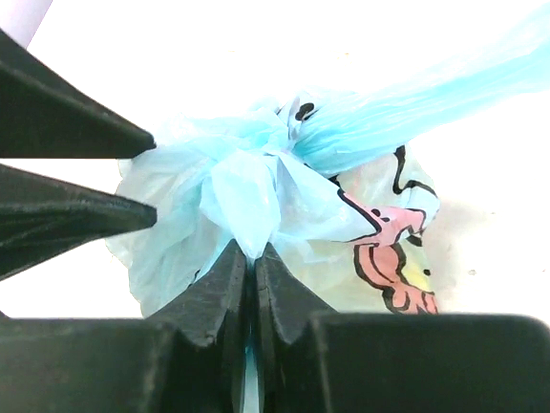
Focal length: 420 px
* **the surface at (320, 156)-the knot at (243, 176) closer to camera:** the knot at (243, 176)
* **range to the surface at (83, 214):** 0.15 metres
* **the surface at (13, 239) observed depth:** 0.15 metres
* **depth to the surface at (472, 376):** 0.03 metres
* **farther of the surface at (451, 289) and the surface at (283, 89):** the surface at (283, 89)
